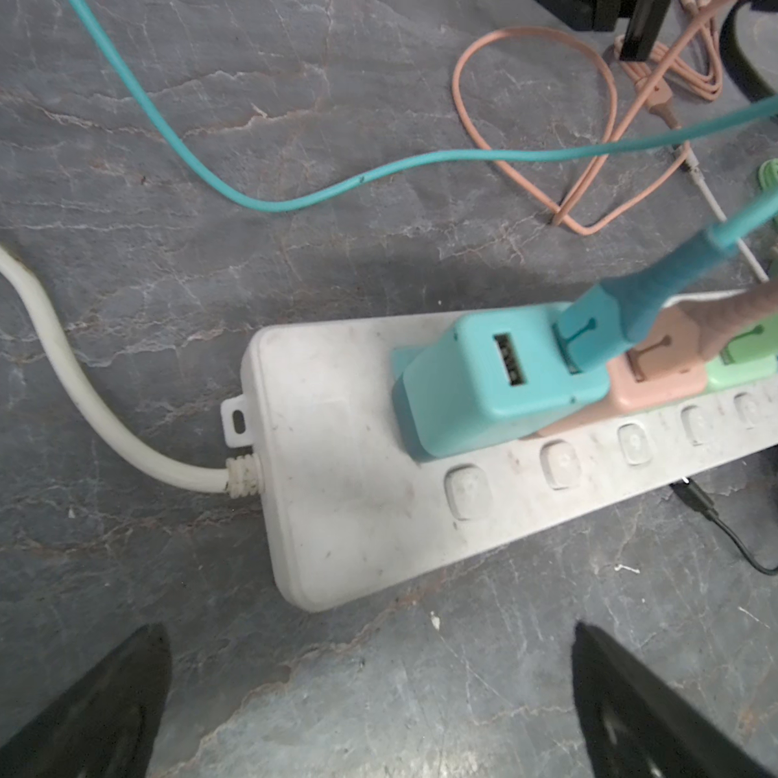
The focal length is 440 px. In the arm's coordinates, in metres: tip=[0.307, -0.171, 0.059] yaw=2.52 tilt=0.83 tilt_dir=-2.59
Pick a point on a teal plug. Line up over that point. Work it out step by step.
Teal plug: pixel (489, 384)
Where the gripper would land: (334, 617)
Gap right in the image ≈ 0.019 m
Gap up in the image ≈ 0.051 m
Image right, in the arm's axes = (cos(yaw), sin(yaw)) = (cos(2.52), sin(2.52)) = (-0.813, 0.582)
Image up, in the arm's axes = (-sin(yaw), cos(yaw)) = (-0.582, -0.813)
Move = gap right × image right + gap up × image up = 0.019 × (-0.813, 0.582) + 0.051 × (-0.582, -0.813) = (-0.045, -0.030) m
New position = tip + move = (0.307, -0.171) + (-0.045, -0.030) = (0.262, -0.201) m
Length of the move = √((-0.045)² + (-0.030)²) = 0.054 m
Lined up to begin with (within 0.02 m)? 0.054 ≥ 0.02, so no
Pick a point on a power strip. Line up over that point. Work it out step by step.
Power strip: pixel (373, 517)
Where the gripper would land: (334, 617)
Gap right in the image ≈ 0.011 m
Gap up in the image ≈ 0.025 m
Image right, in the arm's axes = (cos(yaw), sin(yaw)) = (cos(2.52), sin(2.52)) = (-0.813, 0.582)
Image up, in the arm's axes = (-sin(yaw), cos(yaw)) = (-0.582, -0.813)
Move = gap right × image right + gap up × image up = 0.011 × (-0.813, 0.582) + 0.025 × (-0.582, -0.813) = (-0.023, -0.014) m
New position = tip + move = (0.307, -0.171) + (-0.023, -0.014) = (0.284, -0.185) m
Length of the move = √((-0.023)² + (-0.014)²) = 0.027 m
Lined up to begin with (within 0.02 m)? 0.027 ≥ 0.02, so no
